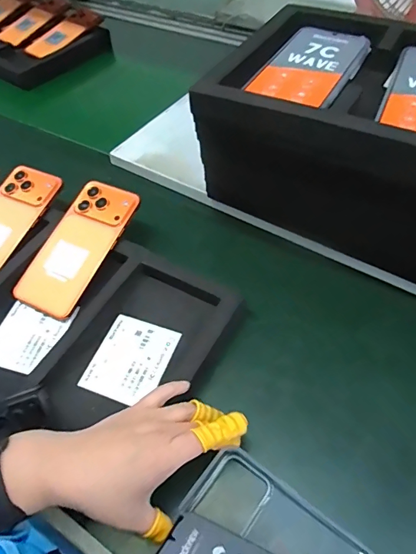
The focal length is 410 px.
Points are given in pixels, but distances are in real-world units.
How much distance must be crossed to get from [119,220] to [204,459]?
0.879 ft

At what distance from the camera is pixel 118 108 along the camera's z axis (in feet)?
2.88

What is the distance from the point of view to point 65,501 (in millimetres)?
278

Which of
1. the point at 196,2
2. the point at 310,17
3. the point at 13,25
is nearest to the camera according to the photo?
the point at 310,17

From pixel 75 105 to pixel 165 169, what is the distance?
0.40 metres

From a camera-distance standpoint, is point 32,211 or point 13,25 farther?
point 13,25

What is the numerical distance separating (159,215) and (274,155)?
19.1 cm

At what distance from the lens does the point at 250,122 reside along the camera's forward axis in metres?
0.37

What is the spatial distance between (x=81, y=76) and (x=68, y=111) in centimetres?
7.1

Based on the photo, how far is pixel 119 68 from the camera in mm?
871

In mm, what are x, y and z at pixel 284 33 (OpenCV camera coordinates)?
(81, -259, 440)

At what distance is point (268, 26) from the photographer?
443 mm

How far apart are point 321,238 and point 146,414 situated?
267 mm

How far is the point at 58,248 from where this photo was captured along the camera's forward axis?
467mm

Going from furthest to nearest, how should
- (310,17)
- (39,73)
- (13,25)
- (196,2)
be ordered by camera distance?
(196,2) > (13,25) > (39,73) > (310,17)

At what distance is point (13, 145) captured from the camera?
2.254 feet

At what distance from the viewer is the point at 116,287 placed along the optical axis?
0.44 meters

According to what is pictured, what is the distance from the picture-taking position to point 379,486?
329mm

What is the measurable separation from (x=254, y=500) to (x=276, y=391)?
93mm

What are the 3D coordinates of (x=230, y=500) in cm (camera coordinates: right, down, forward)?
(1.8, 18.0, 33.2)

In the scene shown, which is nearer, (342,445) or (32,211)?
(342,445)

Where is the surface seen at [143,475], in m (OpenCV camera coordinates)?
(-0.045, 0.139, 0.288)

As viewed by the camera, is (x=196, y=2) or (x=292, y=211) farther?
(x=196, y=2)
